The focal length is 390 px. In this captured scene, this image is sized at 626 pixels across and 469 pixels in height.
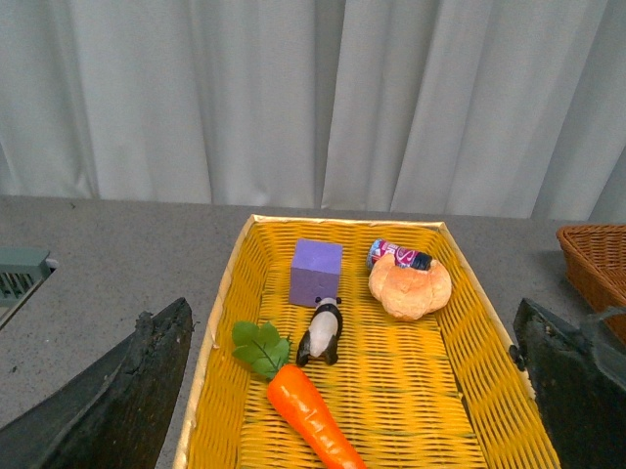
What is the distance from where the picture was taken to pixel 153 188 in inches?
27.45

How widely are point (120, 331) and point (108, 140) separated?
14.12 inches

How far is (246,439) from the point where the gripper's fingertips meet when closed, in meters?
0.296

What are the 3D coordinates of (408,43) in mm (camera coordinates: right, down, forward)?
(140, -289, 567)

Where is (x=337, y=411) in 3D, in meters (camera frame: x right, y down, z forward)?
(0.024, 0.165, 0.375)

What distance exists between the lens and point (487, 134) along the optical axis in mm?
640

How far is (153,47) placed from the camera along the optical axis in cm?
55.5

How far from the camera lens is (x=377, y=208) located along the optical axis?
721 millimetres

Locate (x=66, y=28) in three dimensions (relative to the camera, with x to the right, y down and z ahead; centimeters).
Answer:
(-36.3, -31.2, 56.9)

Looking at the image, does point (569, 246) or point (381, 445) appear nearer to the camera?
point (381, 445)

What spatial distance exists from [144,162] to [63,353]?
14.03 inches

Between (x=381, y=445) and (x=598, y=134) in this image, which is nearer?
(x=381, y=445)

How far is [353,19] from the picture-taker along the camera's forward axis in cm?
52.3

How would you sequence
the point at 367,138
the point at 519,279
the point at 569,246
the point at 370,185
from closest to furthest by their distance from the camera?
1. the point at 569,246
2. the point at 519,279
3. the point at 367,138
4. the point at 370,185

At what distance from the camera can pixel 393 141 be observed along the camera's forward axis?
0.649 m

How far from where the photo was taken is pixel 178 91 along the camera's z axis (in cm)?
59.2

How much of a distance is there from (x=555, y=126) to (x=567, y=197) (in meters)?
0.159

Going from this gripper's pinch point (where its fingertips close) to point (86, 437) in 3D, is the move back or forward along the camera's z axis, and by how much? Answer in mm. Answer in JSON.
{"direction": "back", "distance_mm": 42}

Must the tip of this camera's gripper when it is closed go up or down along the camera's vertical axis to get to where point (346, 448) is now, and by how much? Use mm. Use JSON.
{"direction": "down", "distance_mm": 152}

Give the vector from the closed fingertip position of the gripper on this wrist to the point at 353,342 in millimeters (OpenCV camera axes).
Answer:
(37, 98, 346)

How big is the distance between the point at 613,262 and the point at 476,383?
1.198 ft

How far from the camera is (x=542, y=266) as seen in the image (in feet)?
1.977

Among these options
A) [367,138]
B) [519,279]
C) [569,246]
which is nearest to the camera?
[569,246]

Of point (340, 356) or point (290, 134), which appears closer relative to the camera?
point (340, 356)

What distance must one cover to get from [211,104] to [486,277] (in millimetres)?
503

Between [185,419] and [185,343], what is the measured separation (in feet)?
0.771

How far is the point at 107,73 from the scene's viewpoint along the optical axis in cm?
58.8
